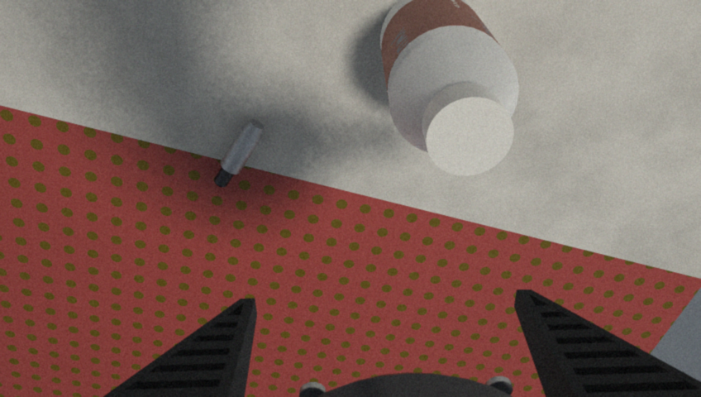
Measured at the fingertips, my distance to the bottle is 0.09 meters.
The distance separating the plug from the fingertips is 0.18 meters.
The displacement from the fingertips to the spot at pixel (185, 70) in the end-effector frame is 0.10 meters left, 0.02 meters up and 0.17 meters forward.
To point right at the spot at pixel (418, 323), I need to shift 0.04 meters right and 0.17 meters down.
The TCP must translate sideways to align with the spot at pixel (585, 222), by 0.14 meters right.
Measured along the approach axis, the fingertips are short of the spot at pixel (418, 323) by 0.18 meters.
